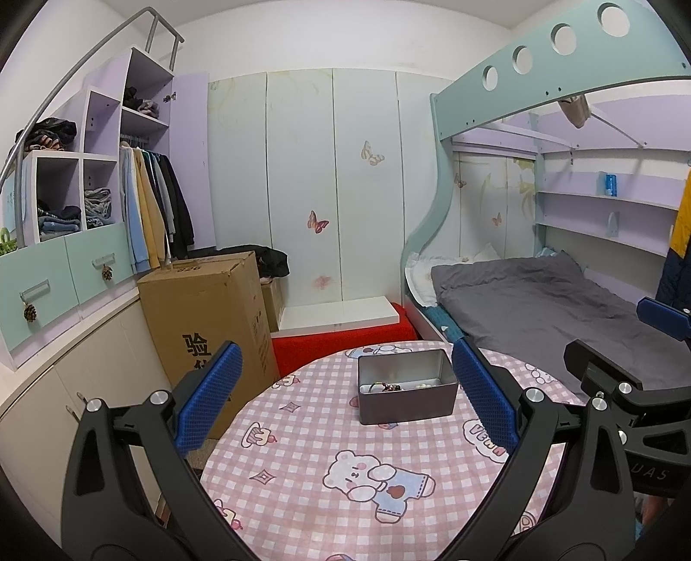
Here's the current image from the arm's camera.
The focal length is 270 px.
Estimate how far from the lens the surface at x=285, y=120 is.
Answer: around 1.3 metres
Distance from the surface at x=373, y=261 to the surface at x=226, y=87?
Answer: around 1.4 metres
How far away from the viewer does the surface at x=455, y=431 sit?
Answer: around 0.3 metres
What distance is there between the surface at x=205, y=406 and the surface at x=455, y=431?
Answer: around 0.4 metres
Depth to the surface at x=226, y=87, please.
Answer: around 1.2 metres
